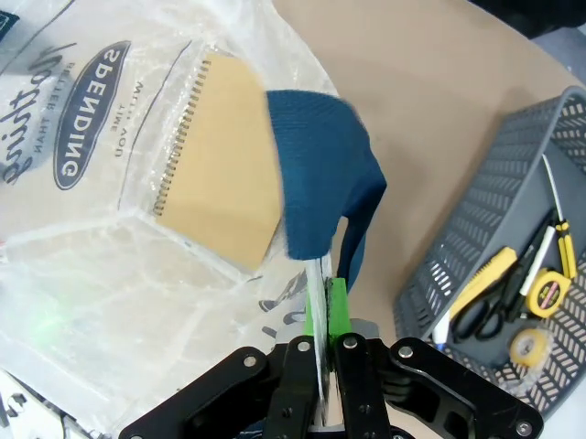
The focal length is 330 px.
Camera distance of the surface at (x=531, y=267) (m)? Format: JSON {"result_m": 0.296}
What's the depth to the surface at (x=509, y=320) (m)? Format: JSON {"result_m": 0.309}
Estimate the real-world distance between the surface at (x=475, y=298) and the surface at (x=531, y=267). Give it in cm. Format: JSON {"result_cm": 7.6}
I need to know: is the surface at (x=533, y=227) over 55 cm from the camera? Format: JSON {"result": false}
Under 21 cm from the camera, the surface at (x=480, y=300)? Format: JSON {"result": false}
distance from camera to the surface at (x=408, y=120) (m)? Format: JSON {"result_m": 0.304}
